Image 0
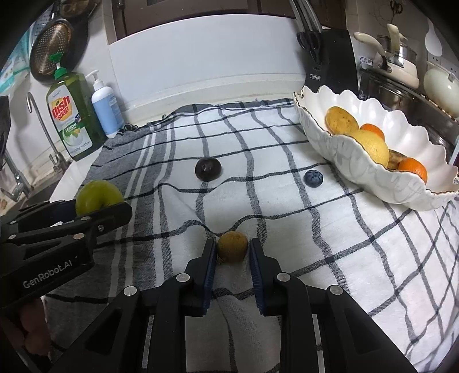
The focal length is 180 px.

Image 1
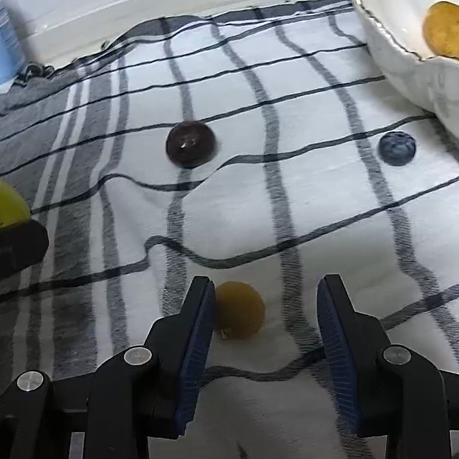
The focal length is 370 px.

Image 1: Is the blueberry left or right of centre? right
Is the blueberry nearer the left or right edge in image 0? right
